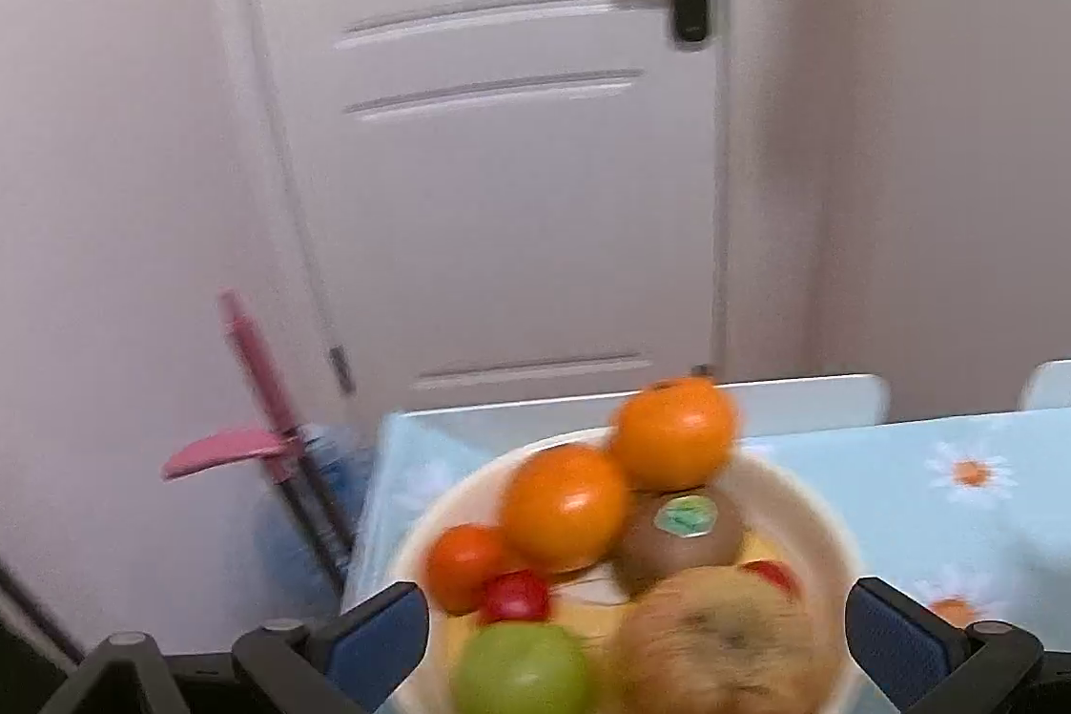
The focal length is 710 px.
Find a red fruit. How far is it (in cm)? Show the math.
Location: (515, 596)
Opposite edges: (483, 597), (550, 594)
Size in pixels = √((550 - 483)² + (597 - 594)²) = 67 px
Real size ≈ 2.8 cm
Distance = focal length · real size / size in pixels = 710 · 2.8 / 67 = 29.7 cm
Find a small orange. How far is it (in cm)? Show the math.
Location: (674, 432)
Opposite edges: (611, 444), (737, 426)
Size in pixels = √((737 - 611)² + (444 - 426)²) = 127 px
Real size ≈ 5.6 cm
Distance = focal length · real size / size in pixels = 710 · 5.6 / 127 = 31.3 cm
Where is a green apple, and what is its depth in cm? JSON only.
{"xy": [521, 682], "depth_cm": 23.0}
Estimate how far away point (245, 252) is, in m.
1.05
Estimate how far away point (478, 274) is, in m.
1.27
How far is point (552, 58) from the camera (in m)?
1.03
